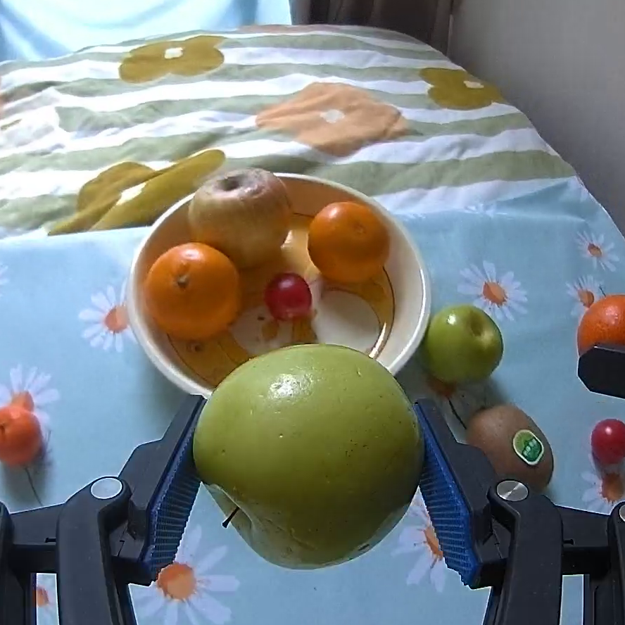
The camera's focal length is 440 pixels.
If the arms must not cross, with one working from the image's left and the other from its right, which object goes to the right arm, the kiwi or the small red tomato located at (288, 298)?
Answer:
The kiwi.
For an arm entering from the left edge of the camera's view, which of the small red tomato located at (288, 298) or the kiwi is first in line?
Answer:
The small red tomato.
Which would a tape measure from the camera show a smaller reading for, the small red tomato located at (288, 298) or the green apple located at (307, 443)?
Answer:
The green apple.
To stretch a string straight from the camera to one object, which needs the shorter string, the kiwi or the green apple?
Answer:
The green apple.
